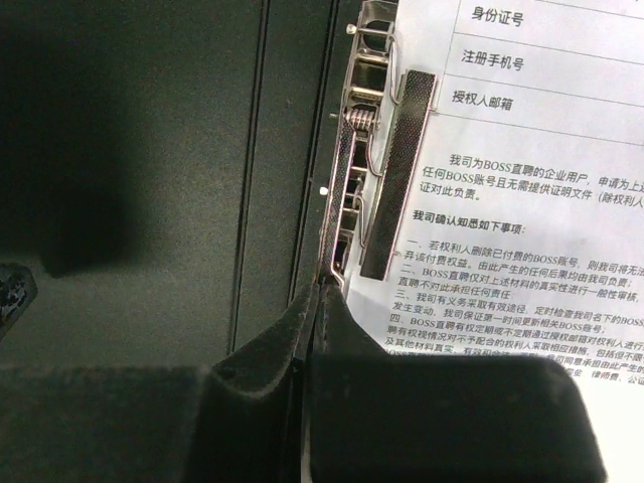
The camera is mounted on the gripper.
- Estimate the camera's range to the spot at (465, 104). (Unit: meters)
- 0.130 m.
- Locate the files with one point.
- (589, 201)
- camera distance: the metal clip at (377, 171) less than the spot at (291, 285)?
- Yes.
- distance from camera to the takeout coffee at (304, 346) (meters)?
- Not in the image.
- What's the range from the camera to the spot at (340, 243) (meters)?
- 0.150 m.
